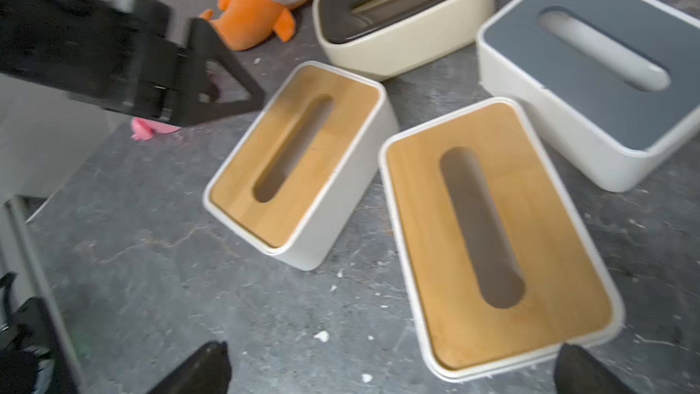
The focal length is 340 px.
**Does nudging the grey lid seen at (611, 98) toward the left edge of the picture mean closing in on the wooden lid seen at (323, 161) sideways?**
yes

**A robot ignoring depth compares the image sizes of the grey lid seen at (611, 98) and the toy. Would it underestimate or overestimate the true size of the toy relative to the grey lid seen at (611, 98)?**
underestimate

**Does a push to the left in the image carry the toy toward or away from the grey lid seen at (611, 98)?**
away from

**A robot ignoring depth compares the image sizes of the grey lid seen at (611, 98) and the toy. Would it overestimate or underestimate the true size of the grey lid seen at (611, 98) relative to the toy?**
overestimate

